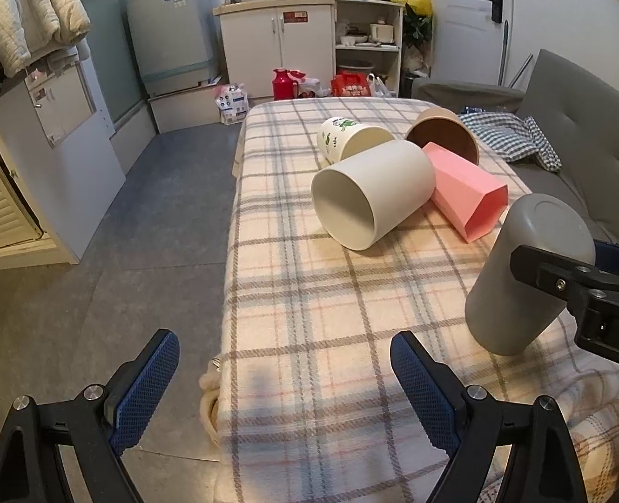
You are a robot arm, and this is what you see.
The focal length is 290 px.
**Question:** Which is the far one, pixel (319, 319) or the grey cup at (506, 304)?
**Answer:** Pixel (319, 319)

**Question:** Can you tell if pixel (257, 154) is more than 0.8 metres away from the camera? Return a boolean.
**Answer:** False

